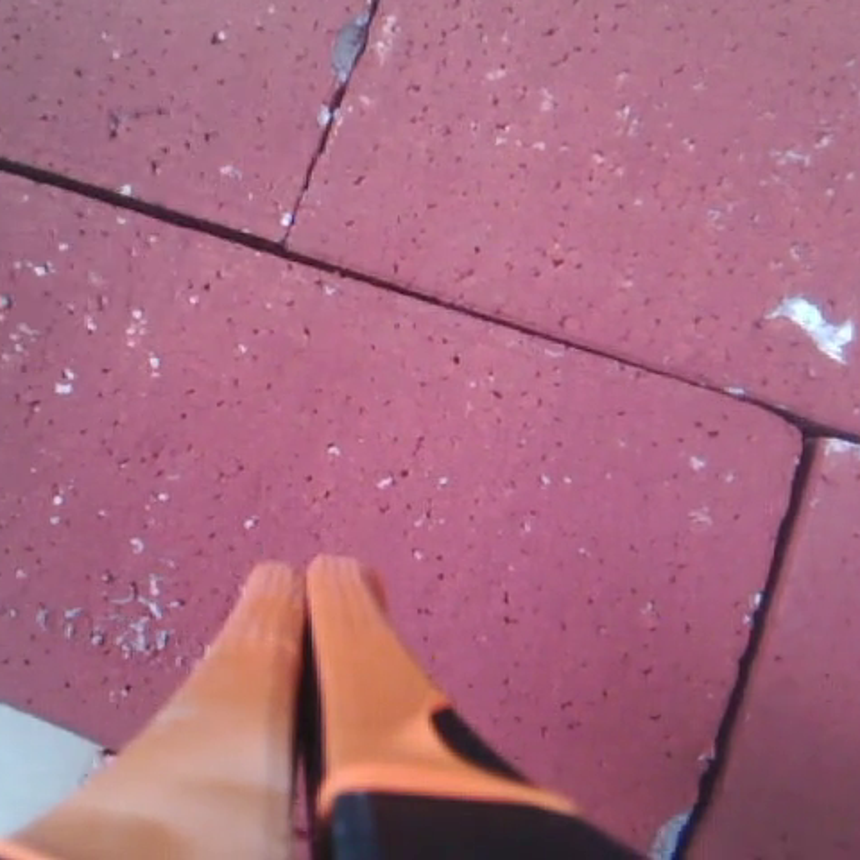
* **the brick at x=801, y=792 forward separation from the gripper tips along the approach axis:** 3.7 cm
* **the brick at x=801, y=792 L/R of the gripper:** Right
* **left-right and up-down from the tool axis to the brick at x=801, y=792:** Right 9.8 cm, down 6.5 cm
